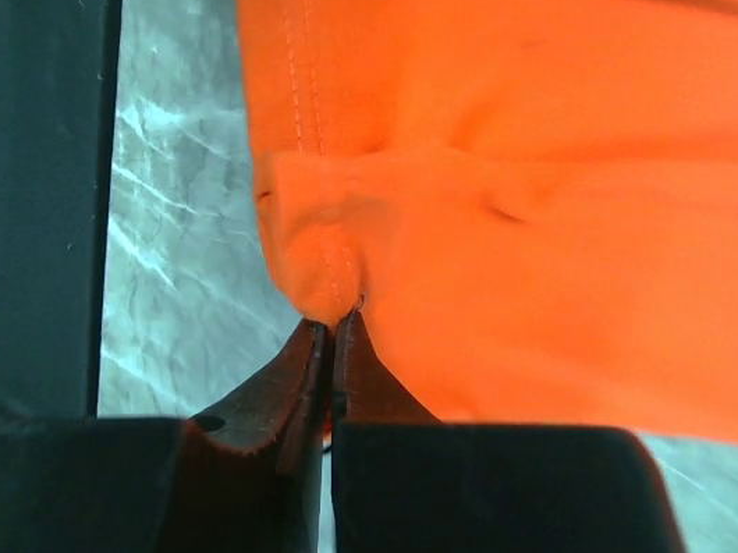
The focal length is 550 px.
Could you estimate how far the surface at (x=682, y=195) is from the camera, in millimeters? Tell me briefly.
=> 166 mm.
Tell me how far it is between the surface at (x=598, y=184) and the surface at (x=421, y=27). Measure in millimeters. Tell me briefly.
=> Around 71 mm.
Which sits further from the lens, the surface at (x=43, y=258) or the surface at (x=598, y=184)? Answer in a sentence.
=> I'd go with the surface at (x=43, y=258).
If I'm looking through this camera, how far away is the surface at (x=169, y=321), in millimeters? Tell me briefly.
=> 206 mm.
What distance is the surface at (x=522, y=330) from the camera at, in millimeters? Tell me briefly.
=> Around 187 mm.
